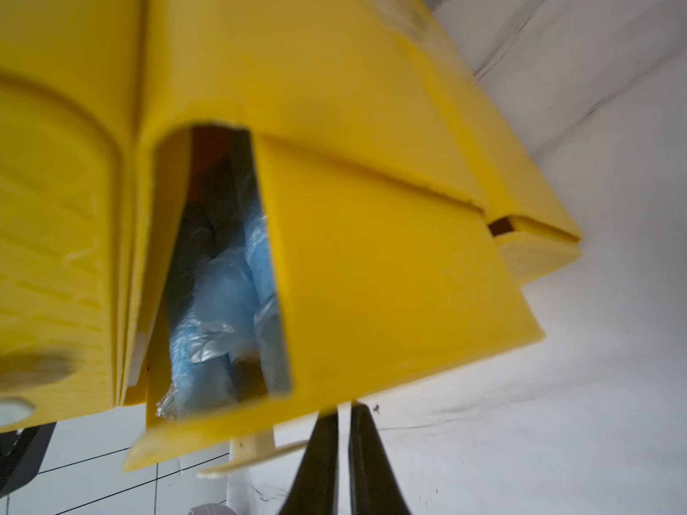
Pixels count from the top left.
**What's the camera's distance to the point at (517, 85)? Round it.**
14 cm

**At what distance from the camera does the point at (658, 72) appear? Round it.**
11 cm

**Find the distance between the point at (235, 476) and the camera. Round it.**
44 cm

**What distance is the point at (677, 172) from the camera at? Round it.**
10 cm

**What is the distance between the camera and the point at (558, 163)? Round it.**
13 cm

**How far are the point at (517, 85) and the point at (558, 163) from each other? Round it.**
5 cm

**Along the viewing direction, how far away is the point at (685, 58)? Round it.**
10 cm

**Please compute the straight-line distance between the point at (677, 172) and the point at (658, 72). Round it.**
4 cm

